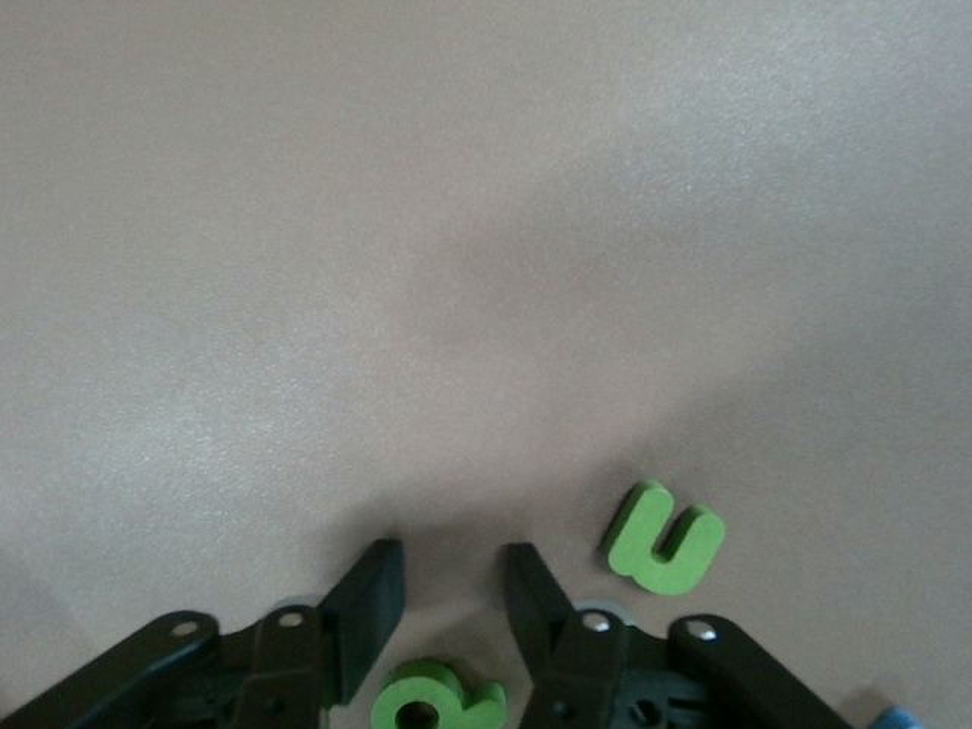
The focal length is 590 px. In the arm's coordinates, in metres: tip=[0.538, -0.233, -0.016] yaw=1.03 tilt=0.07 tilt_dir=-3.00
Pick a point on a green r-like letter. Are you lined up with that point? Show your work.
Green r-like letter: at (433, 700)
Going straight down, the gripper lands at: (453, 593)
Offset right in the picture ≈ -0.004 m
Offset up in the picture ≈ -0.022 m
Picture right, in the arm's axes = (cos(yaw), sin(yaw)) = (cos(1.03), sin(1.03)) = (0.515, 0.857)
Picture up, in the arm's axes = (-sin(yaw), cos(yaw)) = (-0.857, 0.515)
Move = offset right × picture right + offset up × picture up = -0.004 × (0.515, 0.857) + (-0.022) × (-0.857, 0.515) = (0.017, -0.015) m
New position = tip + move = (0.538, -0.233) + (0.017, -0.015) = (0.555, -0.248) m
Length of the move = √(0.017² + (-0.015)²) = 0.023 m
Lined up (within 0.02 m)? 0.023 ≥ 0.02, so no
